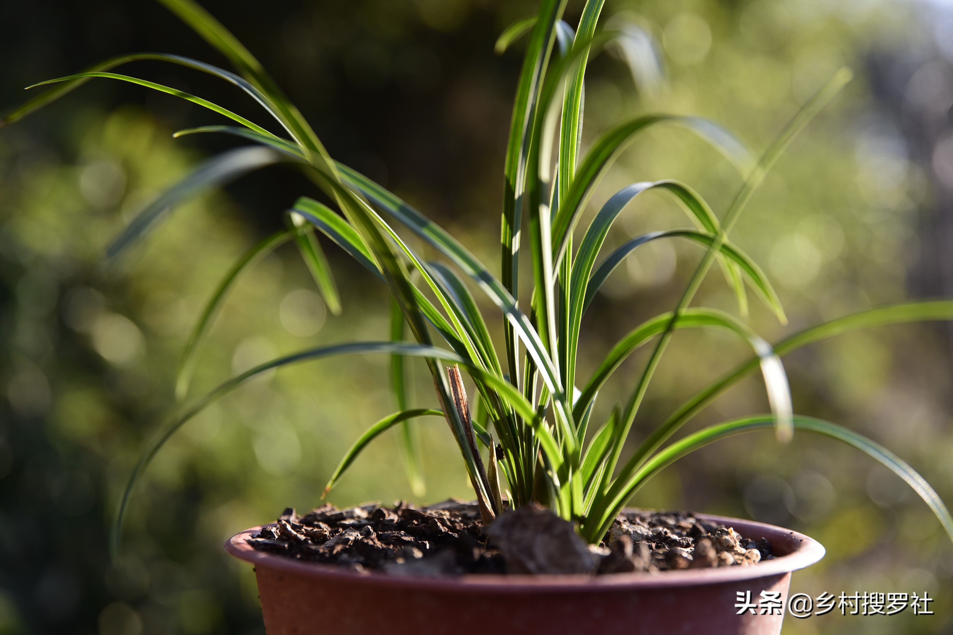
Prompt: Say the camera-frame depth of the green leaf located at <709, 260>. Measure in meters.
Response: 0.268 meters

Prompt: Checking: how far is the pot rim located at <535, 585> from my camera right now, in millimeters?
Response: 235 millimeters

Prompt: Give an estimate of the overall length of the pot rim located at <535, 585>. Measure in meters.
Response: 0.177 meters

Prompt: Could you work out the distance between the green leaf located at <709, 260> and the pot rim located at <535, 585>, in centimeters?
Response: 11.7 centimeters

